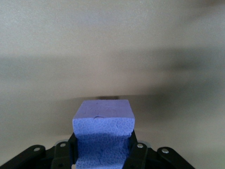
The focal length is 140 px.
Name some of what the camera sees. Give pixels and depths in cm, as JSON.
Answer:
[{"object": "purple block", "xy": [104, 132], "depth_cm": 12.7}]

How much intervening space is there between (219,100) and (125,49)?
0.572ft

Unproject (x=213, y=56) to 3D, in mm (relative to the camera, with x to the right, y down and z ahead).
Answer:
(143, -43, 193)

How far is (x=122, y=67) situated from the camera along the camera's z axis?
0.186 meters

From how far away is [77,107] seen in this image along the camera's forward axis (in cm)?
20.0

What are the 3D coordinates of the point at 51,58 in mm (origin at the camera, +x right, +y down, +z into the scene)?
(-80, -36, 177)

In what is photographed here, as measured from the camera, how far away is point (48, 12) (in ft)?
0.524

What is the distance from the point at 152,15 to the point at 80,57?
0.105 metres

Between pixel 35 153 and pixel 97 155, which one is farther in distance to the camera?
pixel 97 155

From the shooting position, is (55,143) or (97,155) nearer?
(97,155)

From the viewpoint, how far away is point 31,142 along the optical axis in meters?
0.215

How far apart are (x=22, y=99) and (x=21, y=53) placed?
6.5 centimetres

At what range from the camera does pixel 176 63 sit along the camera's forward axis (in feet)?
0.627

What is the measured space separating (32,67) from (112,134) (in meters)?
0.137

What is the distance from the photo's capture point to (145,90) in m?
0.198

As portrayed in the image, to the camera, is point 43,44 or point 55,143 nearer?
point 43,44

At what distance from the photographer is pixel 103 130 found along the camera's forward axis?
127mm

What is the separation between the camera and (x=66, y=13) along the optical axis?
16.1cm
